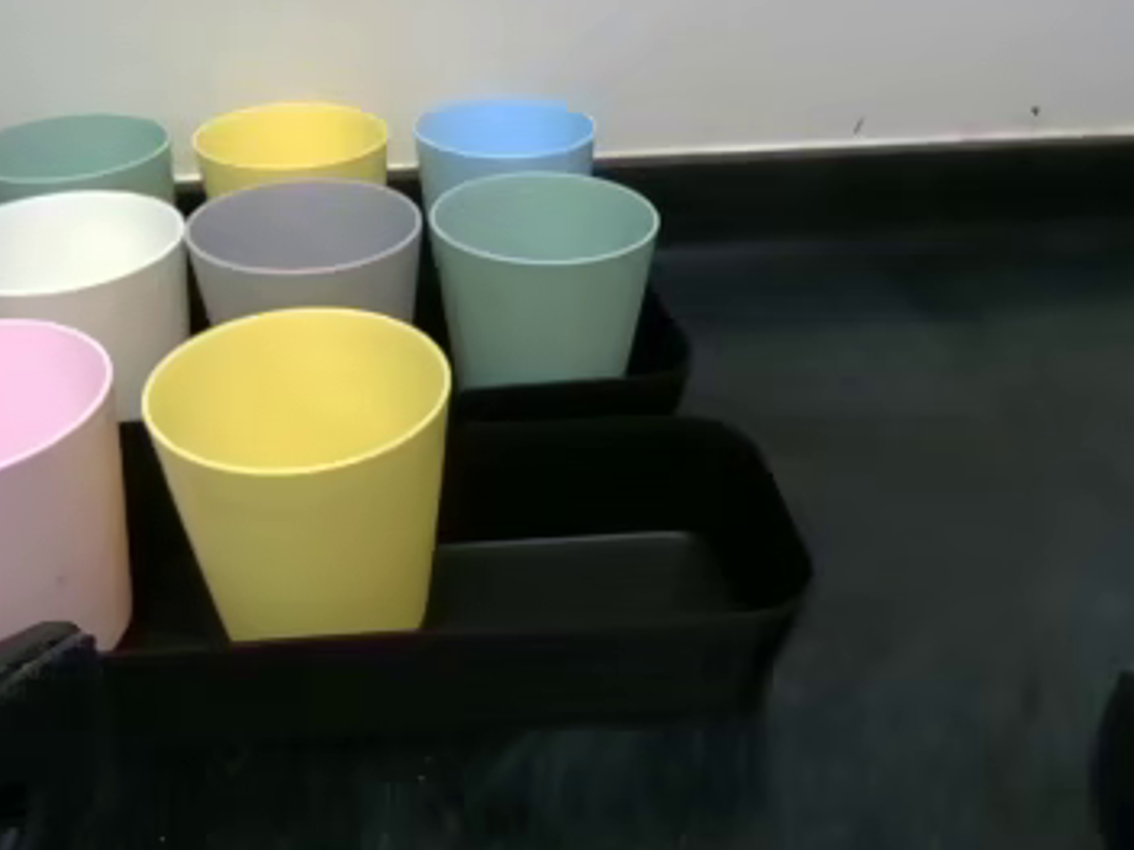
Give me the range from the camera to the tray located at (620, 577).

32.8 cm

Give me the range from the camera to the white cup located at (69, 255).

36.1 cm

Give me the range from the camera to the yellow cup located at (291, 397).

28.8 cm

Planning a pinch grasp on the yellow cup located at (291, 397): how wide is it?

6.2 cm

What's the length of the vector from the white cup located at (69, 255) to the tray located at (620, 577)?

21.8 cm

